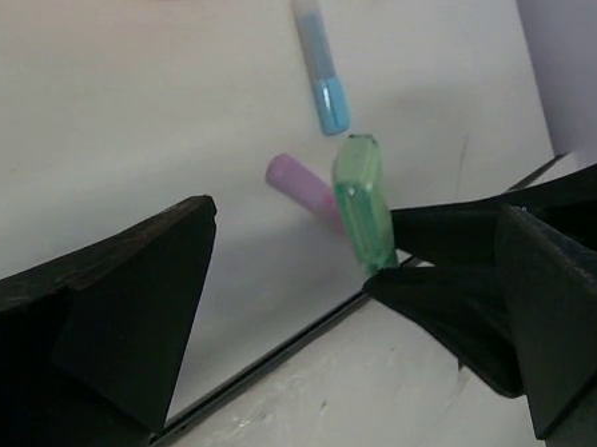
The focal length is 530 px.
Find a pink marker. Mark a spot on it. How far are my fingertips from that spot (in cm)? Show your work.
Where the fingertips would meet: at (351, 213), depth ≈ 14.9 cm
Pink marker: at (287, 175), depth ≈ 39.5 cm
Ahead = object depth − fingertip depth = 39.5 − 14.9 = 24.6 cm
Right of the fingertips ≈ -5.8 cm
Down from the fingertips ≈ -0.1 cm
Total distance = √(ahead² + right² + down²) = √(24.6² + (-5.8)² + (-0.1)²) = 25.3 cm
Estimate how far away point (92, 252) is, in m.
0.100
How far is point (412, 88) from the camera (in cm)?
53.1
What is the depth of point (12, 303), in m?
0.073
